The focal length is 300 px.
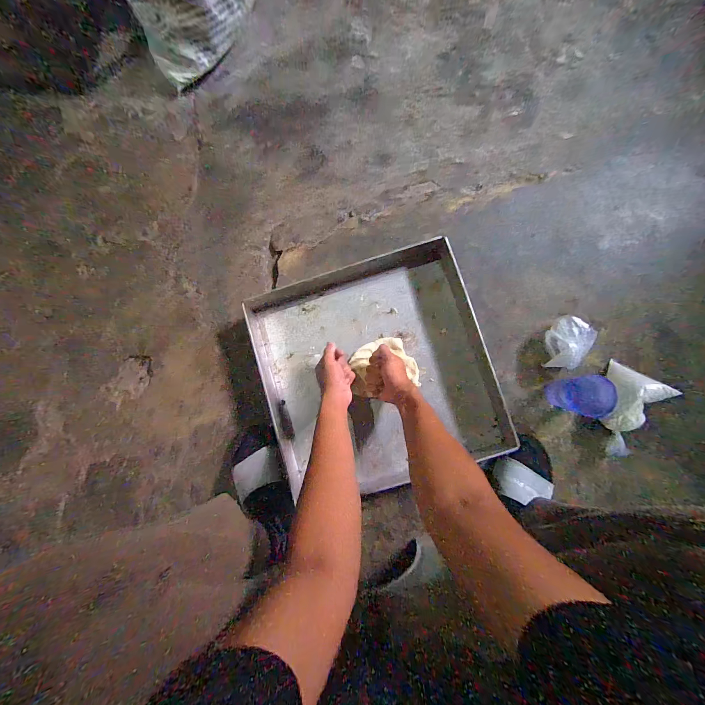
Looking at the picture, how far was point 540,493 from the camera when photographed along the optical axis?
0.56 metres

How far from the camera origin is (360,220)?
0.69m

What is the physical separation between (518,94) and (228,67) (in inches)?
27.29

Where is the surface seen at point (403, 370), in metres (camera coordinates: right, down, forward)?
(0.098, 0.035, 0.582)

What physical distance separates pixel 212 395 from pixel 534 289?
2.473 feet

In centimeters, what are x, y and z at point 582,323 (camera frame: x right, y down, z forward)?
(45.4, -5.6, 59.2)

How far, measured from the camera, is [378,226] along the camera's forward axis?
2.253 ft

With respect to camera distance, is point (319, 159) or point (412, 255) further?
point (319, 159)

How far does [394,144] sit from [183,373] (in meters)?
0.72

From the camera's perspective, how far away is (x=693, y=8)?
2.073 feet

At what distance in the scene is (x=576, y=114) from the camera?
2.222 ft

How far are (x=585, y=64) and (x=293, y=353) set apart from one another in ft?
3.03

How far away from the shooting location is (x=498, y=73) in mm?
706

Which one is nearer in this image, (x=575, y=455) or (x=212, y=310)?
(x=575, y=455)

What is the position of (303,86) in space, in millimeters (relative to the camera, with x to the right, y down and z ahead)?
(-116, -635, 716)

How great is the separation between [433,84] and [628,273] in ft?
2.01

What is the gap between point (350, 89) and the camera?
71.1 centimetres

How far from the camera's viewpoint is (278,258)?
2.305 ft

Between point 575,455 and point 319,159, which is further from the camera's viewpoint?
point 319,159

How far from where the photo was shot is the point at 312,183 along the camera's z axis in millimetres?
703

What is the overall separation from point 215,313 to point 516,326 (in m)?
0.68
